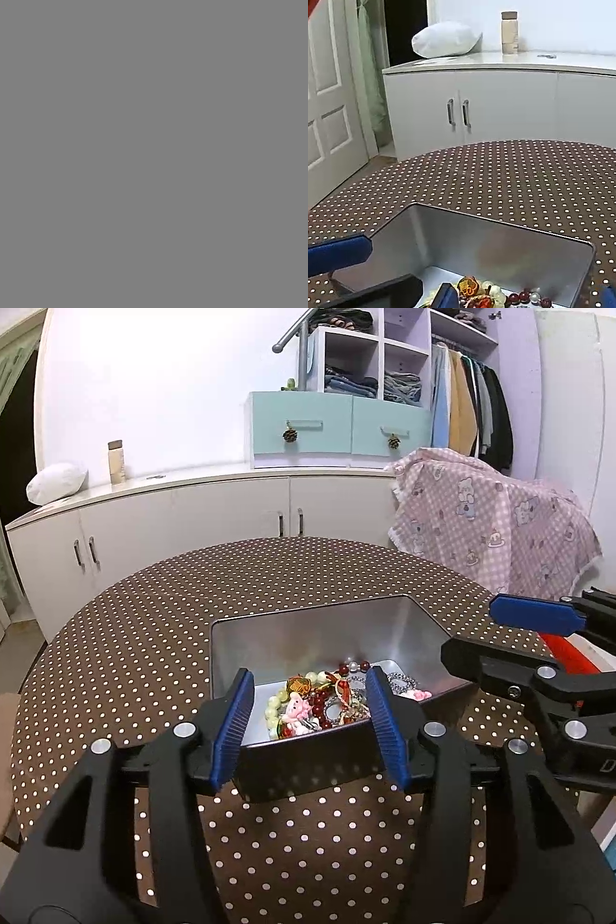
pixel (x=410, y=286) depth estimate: 0.14 m.
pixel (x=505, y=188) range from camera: 0.38 m.
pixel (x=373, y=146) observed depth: 2.47 m.
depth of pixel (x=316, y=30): 1.81 m.
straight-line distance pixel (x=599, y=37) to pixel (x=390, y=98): 0.92 m.
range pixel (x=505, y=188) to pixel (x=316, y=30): 1.96 m.
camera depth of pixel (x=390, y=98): 1.36 m.
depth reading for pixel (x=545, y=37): 1.36 m.
